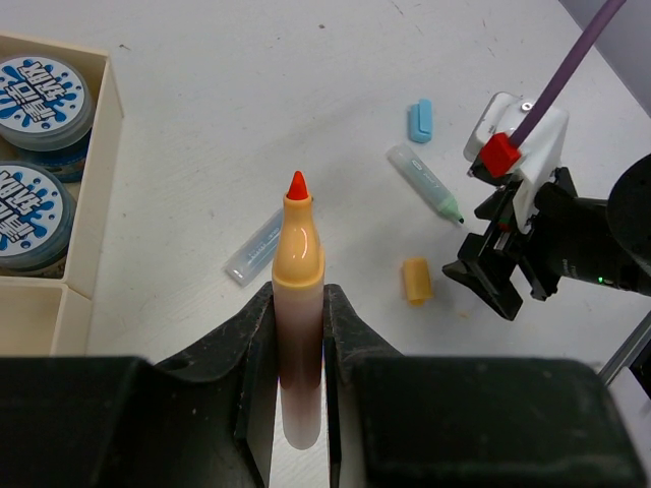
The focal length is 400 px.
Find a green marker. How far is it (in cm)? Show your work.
Location: (403, 158)
Opposite edges: (392, 147), (462, 223)
Span in pixels = √((462 − 392)² + (223 − 147)²) = 103 px
Actual span ≈ 10.6 cm
Depth = focal length × actual span / span in pixels = 400 × 10.6 / 103 = 41.2 cm
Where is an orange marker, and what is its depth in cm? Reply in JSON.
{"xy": [299, 261], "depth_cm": 10.2}
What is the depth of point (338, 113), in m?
0.413
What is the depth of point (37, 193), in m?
0.243
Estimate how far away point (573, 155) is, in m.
0.500
